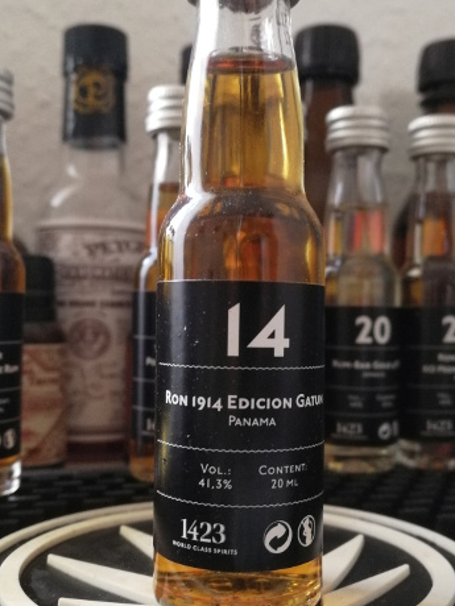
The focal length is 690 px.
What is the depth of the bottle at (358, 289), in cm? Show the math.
Edge pixels: (362, 104), (362, 474)
Actual span ≈ 10.8 cm
Span in pixels = 474 − 104 = 370 px
Distance from the camera = focal length × actual span / span in pixels = 690 × 10.8 / 370 = 20.1 cm
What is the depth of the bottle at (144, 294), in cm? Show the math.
Edge pixels: (167, 83), (142, 482)
Actual span ≈ 10.8 cm
Span in pixels = √((167 − 142)² + (482 − 83)²) = 400 px
Distance from the camera = focal length × actual span / span in pixels = 690 × 10.8 / 400 = 18.6 cm
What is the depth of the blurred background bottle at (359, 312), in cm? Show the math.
Edge pixels: (361, 105), (361, 474)
Actual span ≈ 10.8 cm
Span in pixels = 474 − 105 = 369 px
Distance from the camera = focal length × actual span / span in pixels = 690 × 10.8 / 369 = 20.2 cm
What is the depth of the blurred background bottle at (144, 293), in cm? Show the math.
Edge pixels: (167, 83), (142, 481)
Actual span ≈ 10.8 cm
Span in pixels = √((167 − 142)² + (481 − 83)²) = 399 px
Distance from the camera = focal length × actual span / span in pixels = 690 × 10.8 / 399 = 18.7 cm
